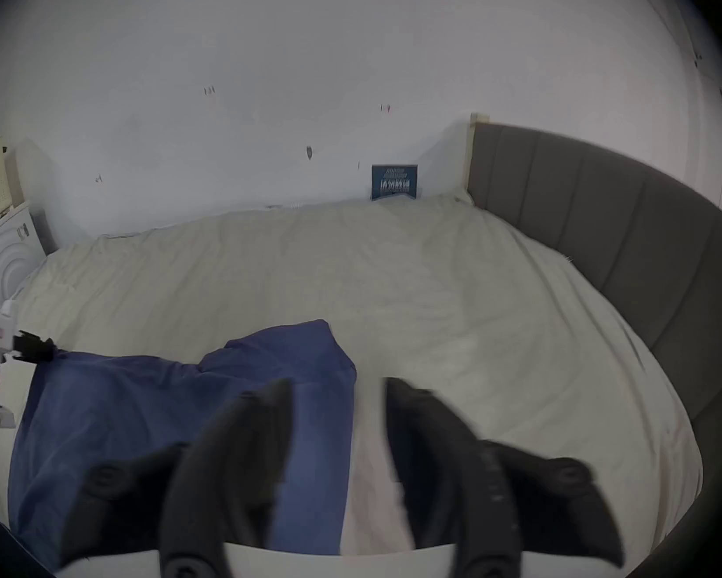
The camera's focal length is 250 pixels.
depth at the spot at [324, 269]:
469 millimetres
depth at the spot at [205, 270]:
467 millimetres
depth at the spot at [383, 377]:
286 millimetres
depth at the spot at [168, 263]:
494 millimetres
depth at the spot at [532, 292]:
384 millimetres
depth at the spot at [271, 313]:
370 millimetres
